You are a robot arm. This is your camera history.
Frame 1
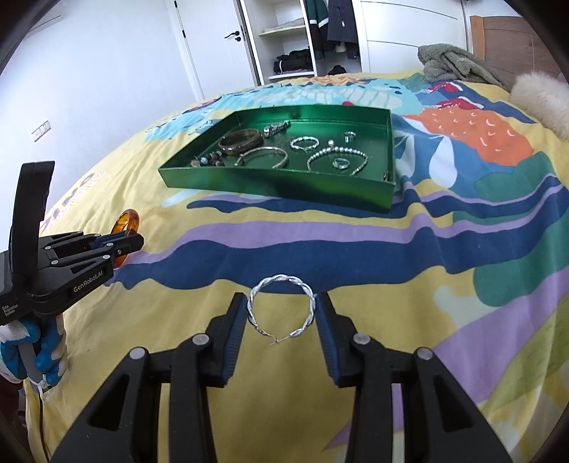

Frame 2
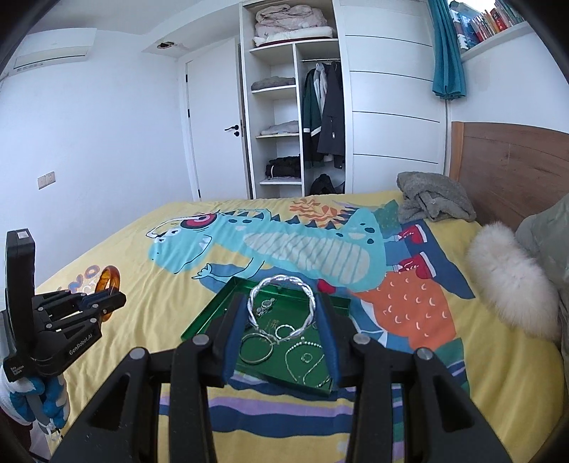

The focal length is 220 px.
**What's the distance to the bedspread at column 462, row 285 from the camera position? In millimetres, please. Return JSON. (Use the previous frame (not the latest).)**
{"estimate_mm": 108}

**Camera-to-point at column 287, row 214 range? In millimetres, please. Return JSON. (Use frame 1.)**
{"estimate_mm": 194}

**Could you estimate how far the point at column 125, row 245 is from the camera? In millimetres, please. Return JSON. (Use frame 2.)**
{"estimate_mm": 821}

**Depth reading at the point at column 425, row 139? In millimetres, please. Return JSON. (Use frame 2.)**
{"estimate_mm": 1113}

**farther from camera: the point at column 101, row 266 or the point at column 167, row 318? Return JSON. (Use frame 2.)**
{"estimate": "point at column 101, row 266"}

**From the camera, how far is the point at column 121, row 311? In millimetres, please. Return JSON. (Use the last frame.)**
{"estimate_mm": 465}

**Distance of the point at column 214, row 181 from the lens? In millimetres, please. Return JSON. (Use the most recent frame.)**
{"estimate_mm": 2321}

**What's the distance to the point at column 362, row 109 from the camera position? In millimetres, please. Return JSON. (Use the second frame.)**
{"estimate_mm": 1168}

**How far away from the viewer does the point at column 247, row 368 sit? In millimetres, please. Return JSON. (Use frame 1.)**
{"estimate_mm": 115}

